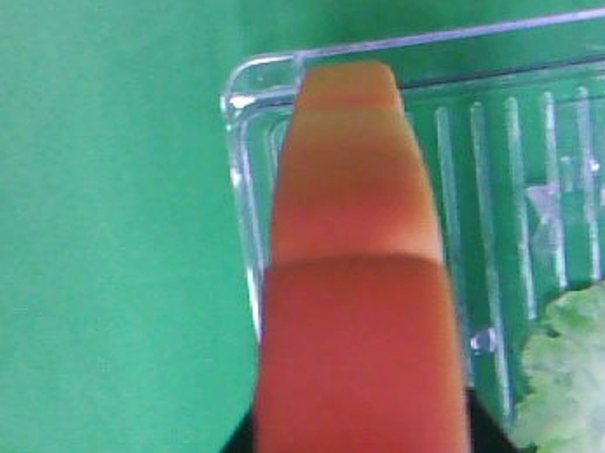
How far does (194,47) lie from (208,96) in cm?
1.5

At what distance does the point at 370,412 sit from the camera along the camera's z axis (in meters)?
0.072

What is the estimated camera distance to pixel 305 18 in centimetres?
26.2

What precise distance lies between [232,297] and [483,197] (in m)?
0.086

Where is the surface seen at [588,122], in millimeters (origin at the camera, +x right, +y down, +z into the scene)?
(90, -33, 265)

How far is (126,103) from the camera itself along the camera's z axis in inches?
10.51

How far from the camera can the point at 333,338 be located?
0.075 metres

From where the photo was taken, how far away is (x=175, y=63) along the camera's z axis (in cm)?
26.5

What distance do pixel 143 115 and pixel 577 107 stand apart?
0.441 ft

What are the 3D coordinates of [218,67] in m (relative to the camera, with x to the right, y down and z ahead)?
(-0.025, -0.049, 0.265)

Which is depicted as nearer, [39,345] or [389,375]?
[389,375]

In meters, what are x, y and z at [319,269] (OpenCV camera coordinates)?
(0.002, 0.004, 0.080)

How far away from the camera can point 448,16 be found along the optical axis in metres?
0.261

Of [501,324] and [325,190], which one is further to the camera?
[501,324]

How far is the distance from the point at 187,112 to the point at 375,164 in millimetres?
180

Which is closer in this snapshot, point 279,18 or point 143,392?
point 279,18

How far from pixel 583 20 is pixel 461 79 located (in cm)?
4.1

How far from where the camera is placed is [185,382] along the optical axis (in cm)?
28.2

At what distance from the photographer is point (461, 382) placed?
76 millimetres

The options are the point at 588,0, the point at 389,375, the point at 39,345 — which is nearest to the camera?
the point at 389,375

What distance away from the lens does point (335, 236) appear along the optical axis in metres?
0.084

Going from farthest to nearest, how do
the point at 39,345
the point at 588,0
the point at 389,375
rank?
the point at 39,345 > the point at 588,0 > the point at 389,375
